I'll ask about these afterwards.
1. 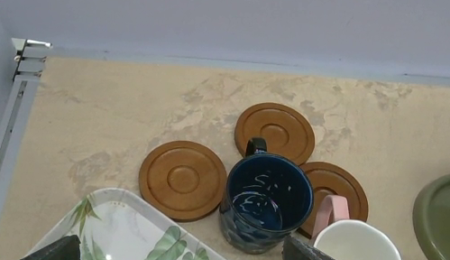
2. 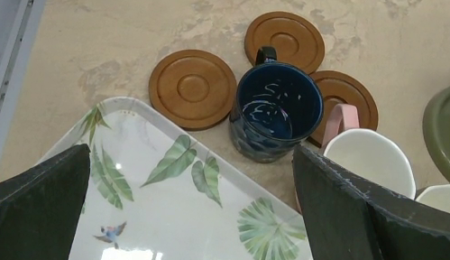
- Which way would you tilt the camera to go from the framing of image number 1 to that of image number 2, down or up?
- Down
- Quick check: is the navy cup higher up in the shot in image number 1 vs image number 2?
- No
